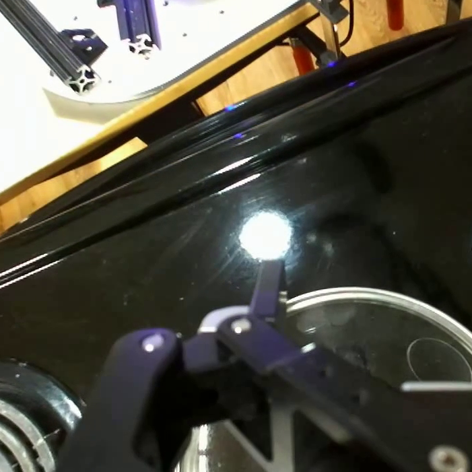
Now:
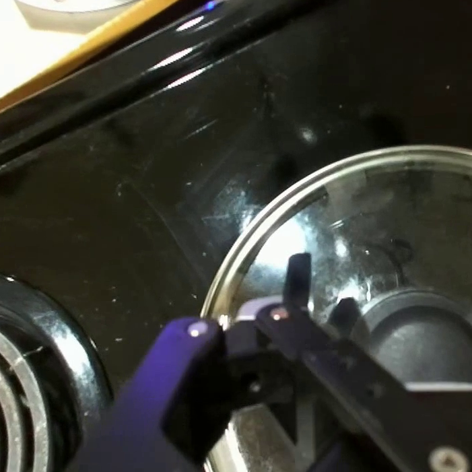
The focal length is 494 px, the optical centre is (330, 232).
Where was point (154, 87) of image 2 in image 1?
[157, 214]
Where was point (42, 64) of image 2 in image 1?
[64, 148]
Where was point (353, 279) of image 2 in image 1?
hidden
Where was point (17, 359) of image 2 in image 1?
[39, 440]
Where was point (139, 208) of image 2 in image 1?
[141, 316]
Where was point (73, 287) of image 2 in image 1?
[85, 379]
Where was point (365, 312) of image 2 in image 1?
hidden
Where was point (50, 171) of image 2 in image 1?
[70, 279]
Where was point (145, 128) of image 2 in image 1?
[149, 249]
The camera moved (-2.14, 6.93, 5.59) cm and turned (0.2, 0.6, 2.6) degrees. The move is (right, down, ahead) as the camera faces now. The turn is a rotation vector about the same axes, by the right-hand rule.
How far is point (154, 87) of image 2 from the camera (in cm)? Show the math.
In image 1: (157, 214)
Lens distortion: small
With the camera's turn undone = (157, 214) rotated by (-0.2, -0.6, -2.6) degrees = (151, 224)
Shift in y = 224 − 87 = 137 px
Pixels from centre = 224 − 232 = -8 px
Depth = (focal length × move down − pixels from centre × move ahead) / shift = (494 × 6.93 − (-8) × 5.59) / 137 = (3423.42 − (-44.72)) / 137 = 3468.14 / 137 = 25.3 cm
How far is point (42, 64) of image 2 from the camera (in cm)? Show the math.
In image 1: (64, 148)
Lens distortion: small
With the camera's turn undone = (64, 148) rotated by (-0.2, -0.6, -2.6) degrees = (54, 162)
Shift in y = 162 − 64 = 98 px
Pixels from centre = 162 − 232 = -70 px
Depth = (focal length × move down − pixels from centre × move ahead) / shift = (494 × 6.93 − (-70) × 5.59) / 98 = (3423.42 − (-391.3)) / 98 = 3814.72 / 98 = 38.9 cm
